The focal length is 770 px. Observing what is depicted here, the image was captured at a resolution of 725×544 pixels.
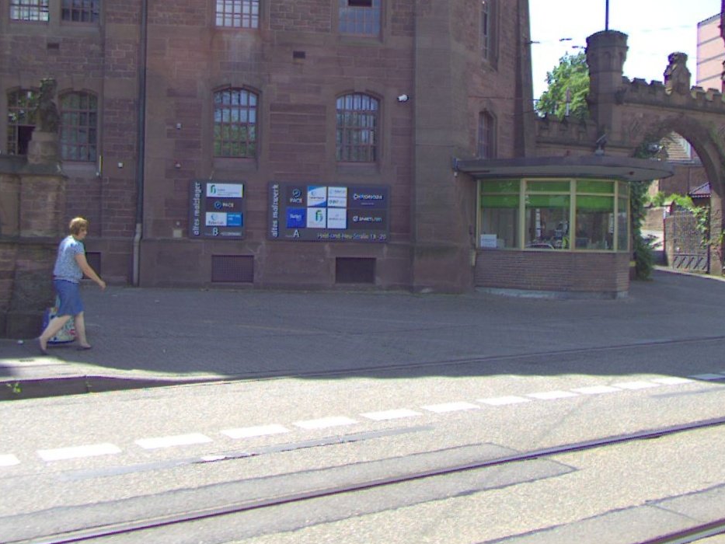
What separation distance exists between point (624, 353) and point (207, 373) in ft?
18.9

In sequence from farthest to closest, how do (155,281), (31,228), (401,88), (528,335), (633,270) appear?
(633,270) > (401,88) > (155,281) > (528,335) > (31,228)

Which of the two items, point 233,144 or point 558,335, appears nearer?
point 558,335

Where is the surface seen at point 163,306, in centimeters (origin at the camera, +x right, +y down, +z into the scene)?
(-348, 58, 1306)

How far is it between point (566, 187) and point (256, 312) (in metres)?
8.89

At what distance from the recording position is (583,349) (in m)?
11.1

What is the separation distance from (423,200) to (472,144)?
3.16 metres

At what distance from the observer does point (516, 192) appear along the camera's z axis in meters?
18.9

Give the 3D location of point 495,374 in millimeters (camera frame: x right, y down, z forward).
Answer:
(1461, 1097, 8866)

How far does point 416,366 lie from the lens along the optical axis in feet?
30.9

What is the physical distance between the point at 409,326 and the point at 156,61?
29.9 ft

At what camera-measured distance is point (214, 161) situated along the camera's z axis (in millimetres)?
17905

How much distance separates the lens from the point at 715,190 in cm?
2829

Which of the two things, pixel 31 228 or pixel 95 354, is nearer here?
pixel 95 354

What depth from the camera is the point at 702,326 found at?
14.4 metres

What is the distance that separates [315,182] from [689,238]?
58.7ft

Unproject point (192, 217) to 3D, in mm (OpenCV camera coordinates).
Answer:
(-4061, -1237, 17862)

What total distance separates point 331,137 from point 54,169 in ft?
32.6

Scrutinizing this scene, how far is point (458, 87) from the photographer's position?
63.9 ft

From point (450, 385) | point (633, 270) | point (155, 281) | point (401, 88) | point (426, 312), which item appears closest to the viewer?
point (450, 385)

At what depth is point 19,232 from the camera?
944cm

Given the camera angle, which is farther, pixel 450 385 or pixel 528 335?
pixel 528 335

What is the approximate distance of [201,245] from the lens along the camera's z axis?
1793 cm
